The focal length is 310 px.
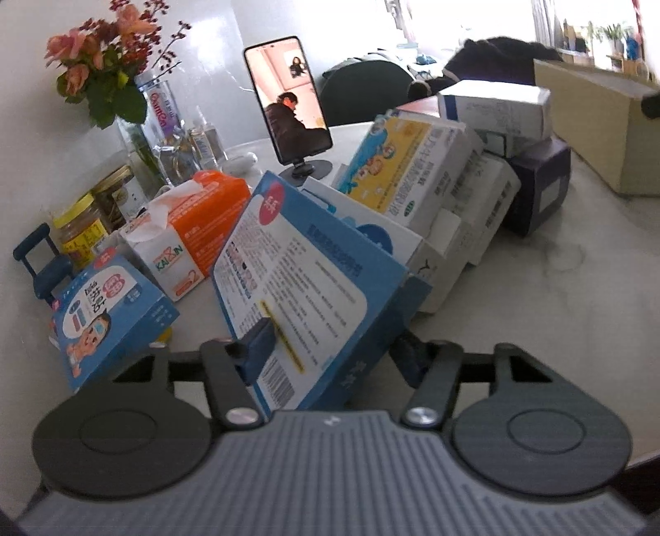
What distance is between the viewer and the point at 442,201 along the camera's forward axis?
6.62 inches

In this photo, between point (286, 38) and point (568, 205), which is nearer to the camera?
point (568, 205)

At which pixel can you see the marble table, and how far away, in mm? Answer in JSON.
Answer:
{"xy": [556, 280], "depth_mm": 178}

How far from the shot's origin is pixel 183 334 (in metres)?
0.225

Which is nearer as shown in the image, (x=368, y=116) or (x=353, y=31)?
(x=368, y=116)

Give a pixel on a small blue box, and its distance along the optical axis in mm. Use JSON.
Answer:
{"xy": [111, 313], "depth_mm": 184}

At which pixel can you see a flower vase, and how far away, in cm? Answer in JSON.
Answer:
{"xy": [140, 123], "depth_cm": 31.2}

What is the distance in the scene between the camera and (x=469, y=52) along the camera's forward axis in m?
0.796

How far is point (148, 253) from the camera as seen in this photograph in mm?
224

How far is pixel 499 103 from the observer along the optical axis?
0.562 feet

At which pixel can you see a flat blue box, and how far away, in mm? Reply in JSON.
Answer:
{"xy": [313, 288], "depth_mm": 130}

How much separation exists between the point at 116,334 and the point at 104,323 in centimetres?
2.4

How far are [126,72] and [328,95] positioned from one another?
0.870 metres

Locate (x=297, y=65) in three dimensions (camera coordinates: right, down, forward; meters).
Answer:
(-0.043, -0.235, 0.324)

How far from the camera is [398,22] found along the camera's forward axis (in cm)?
318.0

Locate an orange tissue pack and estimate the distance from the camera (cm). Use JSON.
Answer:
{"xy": [198, 222], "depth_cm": 25.5}

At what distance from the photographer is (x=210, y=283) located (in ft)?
0.879

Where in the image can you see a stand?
(315, 171)

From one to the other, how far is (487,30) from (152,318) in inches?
186.15

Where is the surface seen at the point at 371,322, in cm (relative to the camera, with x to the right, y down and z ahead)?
(1.3, 2.2, 10.4)

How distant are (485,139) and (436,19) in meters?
4.463

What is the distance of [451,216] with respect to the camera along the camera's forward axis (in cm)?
16.6

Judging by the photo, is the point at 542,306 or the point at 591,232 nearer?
the point at 542,306
